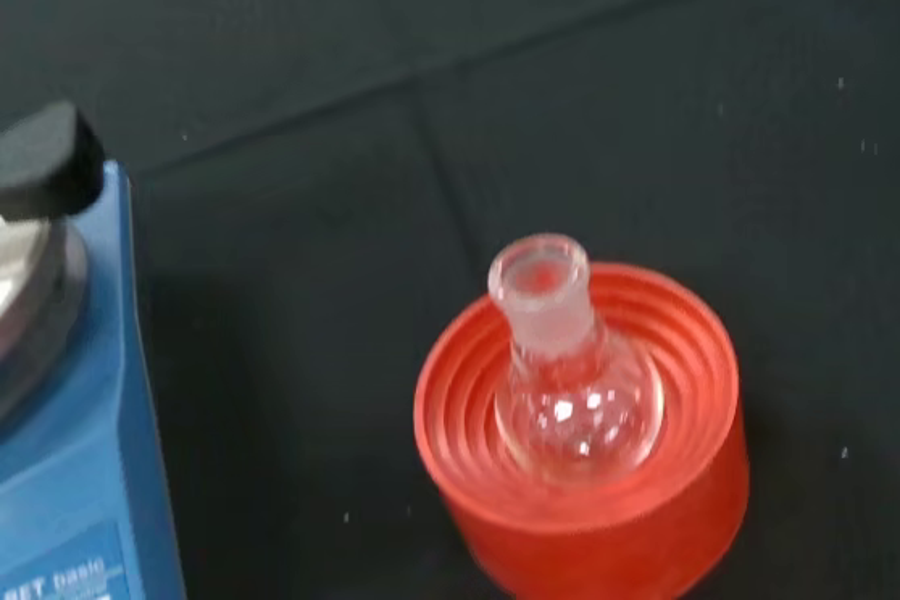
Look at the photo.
Q: So how long's the flask (inches)? No need to be exact.
A: Roughly 3in
Q: Depth reading at the flask (inches)? No need to be exact.
A: Roughly 11in
